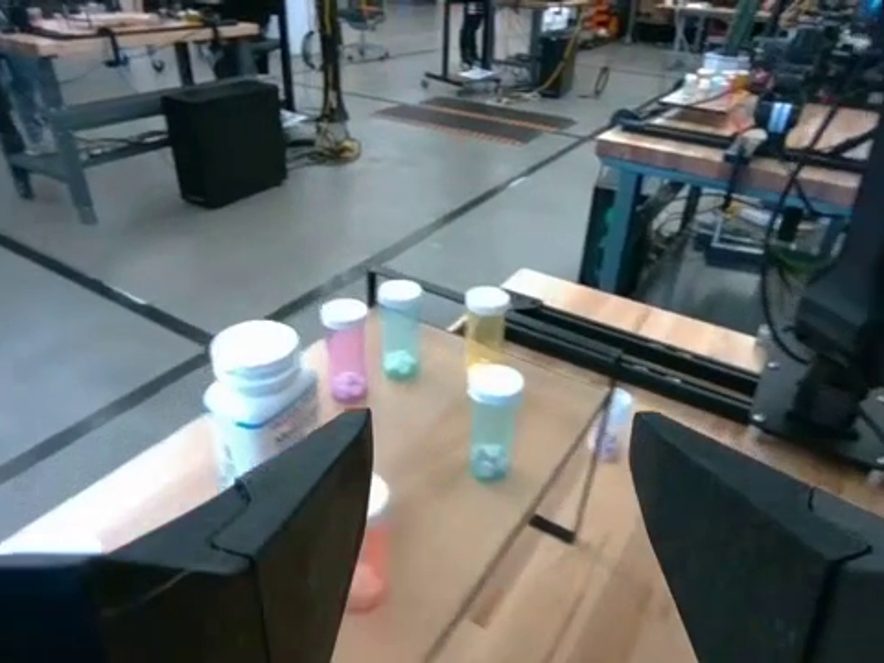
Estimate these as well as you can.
the pink-orange translucent medicine bottle near (371, 577) distance from viewpoint (cm)	25.0
jaw tips to the pink bottle near (341, 312) forward along the gripper's pointing direction (cm)	24.1
tool-frame planar fingertip move to the pink-orange translucent medicine bottle near (371, 577) (cm; count left and down as positive)	[4.7, 12.5]
